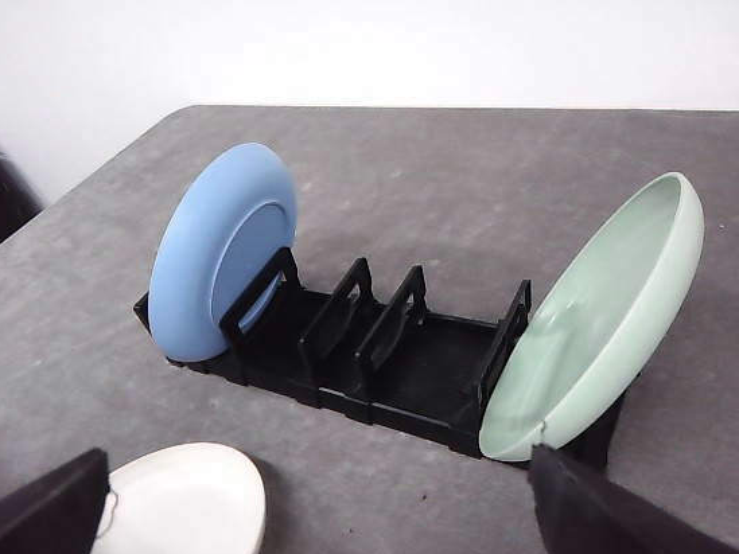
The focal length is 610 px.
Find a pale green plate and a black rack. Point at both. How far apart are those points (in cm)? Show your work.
Pale green plate: at (609, 309), depth ≈ 39.7 cm
Black rack: at (408, 369), depth ≈ 50.2 cm
Difference in the image plane ≈ 12.4 cm
Depth difference = 50.2 - 39.7 = 10.5 cm
Total distance = √(difference in the image plane² + depth difference²) = √(12.4² + 10.5²) = 16.2 cm
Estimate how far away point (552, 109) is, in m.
0.730
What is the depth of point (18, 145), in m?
1.552
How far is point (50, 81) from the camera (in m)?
1.265
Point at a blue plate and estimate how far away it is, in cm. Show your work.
Location: (234, 215)
Edges: (158, 346), (277, 157)
Size in pixels = √((277 - 158)² + (346 - 157)²) = 223 px
True size ≈ 18.3 cm
Distance = focal length × true size / size in pixels = 610 × 18.3 / 223 = 50.1 cm
